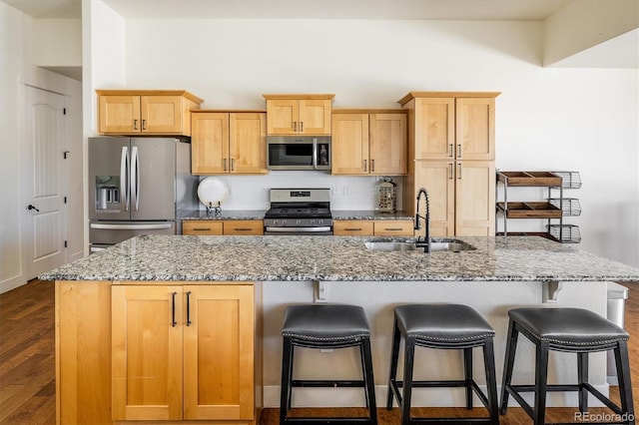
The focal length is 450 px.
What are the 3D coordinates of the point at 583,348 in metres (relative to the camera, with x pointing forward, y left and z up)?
(1.94, -1.14, -0.59)

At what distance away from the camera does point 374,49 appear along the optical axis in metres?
5.00

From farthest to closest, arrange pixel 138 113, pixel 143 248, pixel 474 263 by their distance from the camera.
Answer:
pixel 138 113 > pixel 143 248 > pixel 474 263

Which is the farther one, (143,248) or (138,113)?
(138,113)

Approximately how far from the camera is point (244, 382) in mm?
2018

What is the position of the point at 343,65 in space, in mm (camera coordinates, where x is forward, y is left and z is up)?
(5000, -271, 1632)

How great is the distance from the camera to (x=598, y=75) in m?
5.01

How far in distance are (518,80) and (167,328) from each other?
15.2ft

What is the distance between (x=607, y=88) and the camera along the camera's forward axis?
5.03 meters

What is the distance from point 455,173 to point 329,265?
108 inches

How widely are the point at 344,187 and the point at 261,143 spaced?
1.07 meters

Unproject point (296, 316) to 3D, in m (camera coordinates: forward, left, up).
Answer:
(2.08, 0.11, -0.48)

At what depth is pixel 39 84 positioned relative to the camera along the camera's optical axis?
5.17m

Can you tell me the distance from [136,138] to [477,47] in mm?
3739

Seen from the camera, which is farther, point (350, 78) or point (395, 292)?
point (350, 78)

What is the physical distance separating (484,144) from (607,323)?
267 cm

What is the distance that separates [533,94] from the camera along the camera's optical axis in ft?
16.5

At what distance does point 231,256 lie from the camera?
2.28m

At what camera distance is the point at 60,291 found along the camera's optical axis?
2.01m

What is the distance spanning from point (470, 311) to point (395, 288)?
394 mm

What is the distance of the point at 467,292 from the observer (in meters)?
2.37

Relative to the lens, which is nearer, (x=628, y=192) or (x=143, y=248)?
(x=143, y=248)

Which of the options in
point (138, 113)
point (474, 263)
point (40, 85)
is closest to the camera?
point (474, 263)
